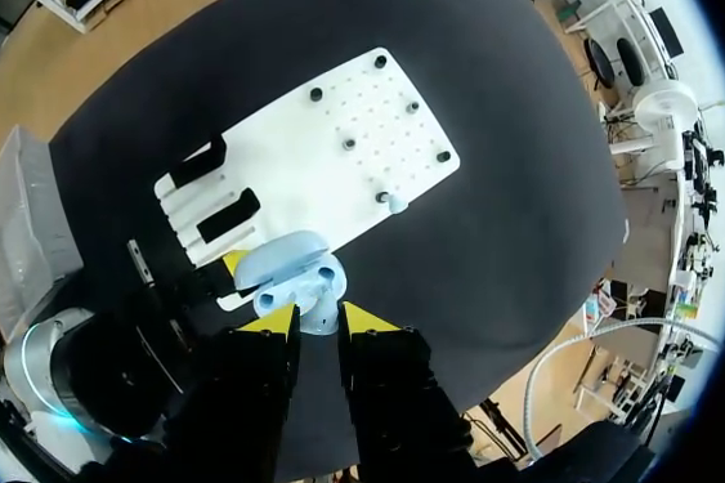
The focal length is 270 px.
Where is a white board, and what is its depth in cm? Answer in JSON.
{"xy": [287, 152], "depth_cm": 25.9}
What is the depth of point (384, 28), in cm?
26.8
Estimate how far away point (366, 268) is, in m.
0.268
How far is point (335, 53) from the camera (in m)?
0.265
